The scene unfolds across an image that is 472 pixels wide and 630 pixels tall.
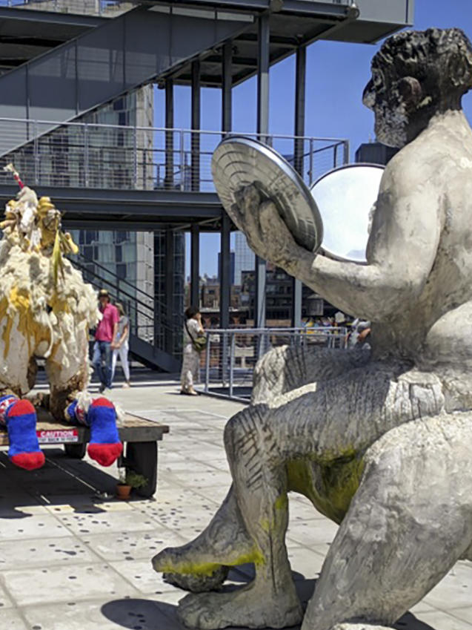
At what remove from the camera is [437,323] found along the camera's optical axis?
2.95 metres

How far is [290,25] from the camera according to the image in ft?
52.1

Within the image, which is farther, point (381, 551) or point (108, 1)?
point (108, 1)

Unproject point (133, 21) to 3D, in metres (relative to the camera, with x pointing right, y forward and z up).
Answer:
(-1.84, 14.79, 5.26)

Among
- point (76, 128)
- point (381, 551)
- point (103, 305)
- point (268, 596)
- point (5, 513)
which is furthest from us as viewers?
point (76, 128)

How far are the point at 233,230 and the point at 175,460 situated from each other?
871 cm

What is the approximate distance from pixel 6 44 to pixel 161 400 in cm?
874

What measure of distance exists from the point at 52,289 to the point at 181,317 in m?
13.8

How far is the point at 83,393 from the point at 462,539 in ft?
12.4

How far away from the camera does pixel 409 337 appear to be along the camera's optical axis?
3.06 m

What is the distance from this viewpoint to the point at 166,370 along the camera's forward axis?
17.5 m

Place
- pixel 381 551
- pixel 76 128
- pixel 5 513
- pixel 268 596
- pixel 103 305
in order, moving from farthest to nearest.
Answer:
pixel 76 128
pixel 103 305
pixel 5 513
pixel 268 596
pixel 381 551

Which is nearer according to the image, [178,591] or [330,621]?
[330,621]

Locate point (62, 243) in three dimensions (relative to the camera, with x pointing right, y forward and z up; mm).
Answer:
(-1322, 6218, 548)

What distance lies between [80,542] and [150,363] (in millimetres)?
12644

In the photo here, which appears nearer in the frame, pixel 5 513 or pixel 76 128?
pixel 5 513

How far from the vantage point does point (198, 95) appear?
17804 mm

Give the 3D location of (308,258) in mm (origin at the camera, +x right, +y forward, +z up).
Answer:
(258, 2954, 200)

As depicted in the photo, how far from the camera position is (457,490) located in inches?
107

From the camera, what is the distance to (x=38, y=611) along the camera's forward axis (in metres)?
3.63

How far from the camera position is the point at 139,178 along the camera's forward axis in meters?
14.9

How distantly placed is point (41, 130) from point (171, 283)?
514 centimetres

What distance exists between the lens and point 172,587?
402 centimetres
